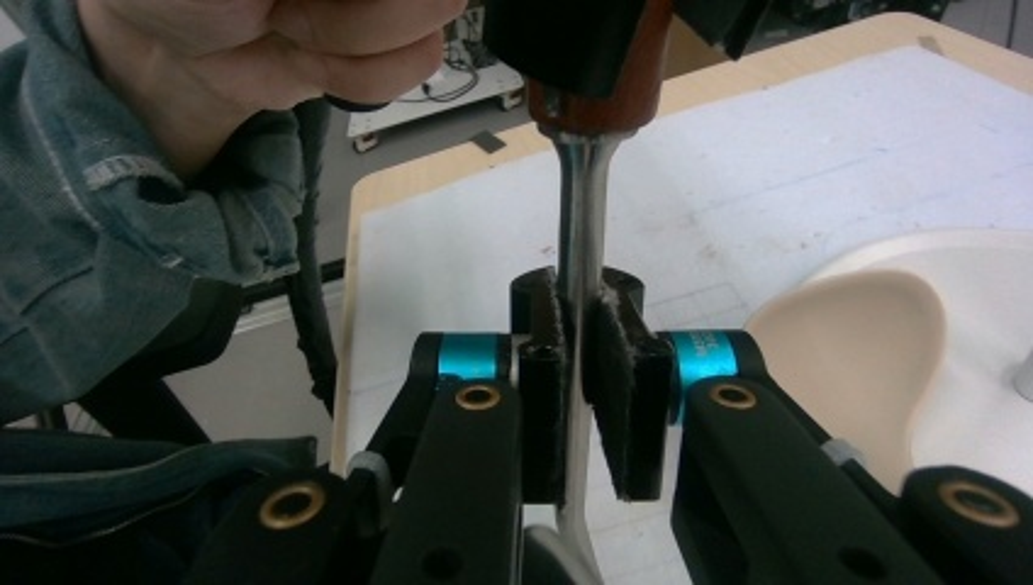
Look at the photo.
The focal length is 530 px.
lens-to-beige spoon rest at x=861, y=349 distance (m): 0.224
